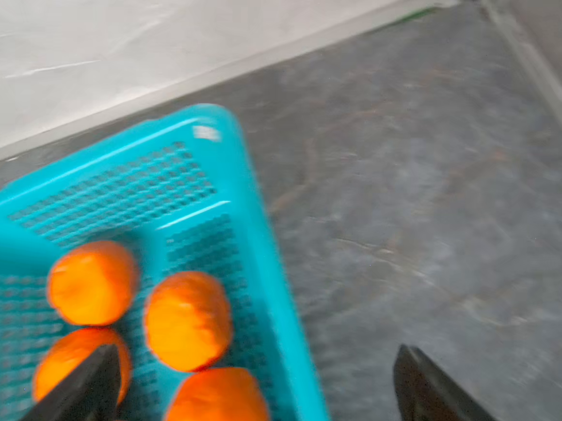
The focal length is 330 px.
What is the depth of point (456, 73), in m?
0.332
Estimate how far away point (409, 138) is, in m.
0.318
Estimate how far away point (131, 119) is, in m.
0.413
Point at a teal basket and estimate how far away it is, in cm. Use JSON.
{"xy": [157, 190], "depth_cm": 29.6}
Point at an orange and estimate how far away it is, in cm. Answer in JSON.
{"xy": [189, 327], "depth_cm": 23.6}
